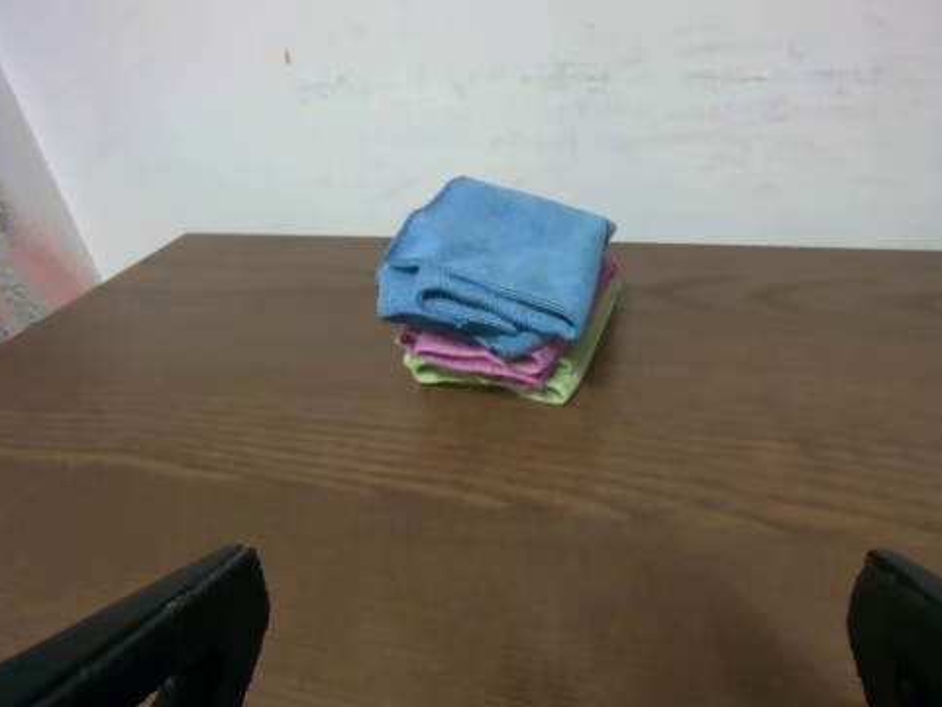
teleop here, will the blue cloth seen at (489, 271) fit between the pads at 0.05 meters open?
No.
